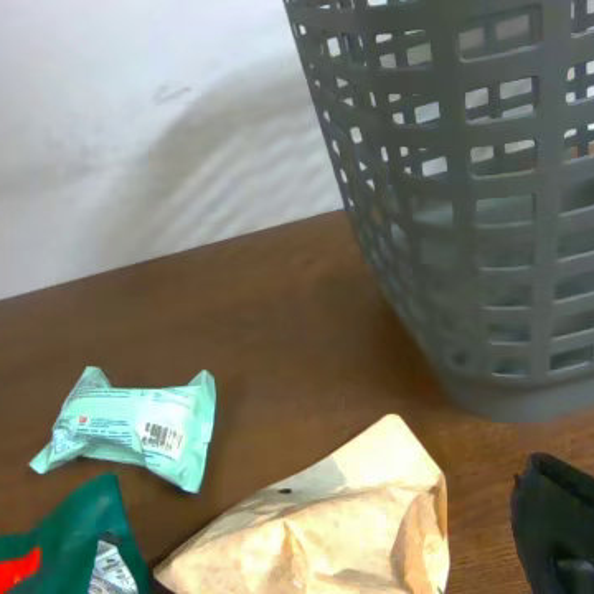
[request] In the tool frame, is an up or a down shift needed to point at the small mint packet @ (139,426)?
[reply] down
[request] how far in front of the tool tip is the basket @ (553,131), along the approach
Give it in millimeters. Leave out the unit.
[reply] 133
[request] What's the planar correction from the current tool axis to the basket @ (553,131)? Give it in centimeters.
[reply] right 11.0 and up 4.1
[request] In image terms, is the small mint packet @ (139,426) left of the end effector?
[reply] yes
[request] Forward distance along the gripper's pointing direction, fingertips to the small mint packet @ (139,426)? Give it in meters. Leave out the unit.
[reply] 0.190
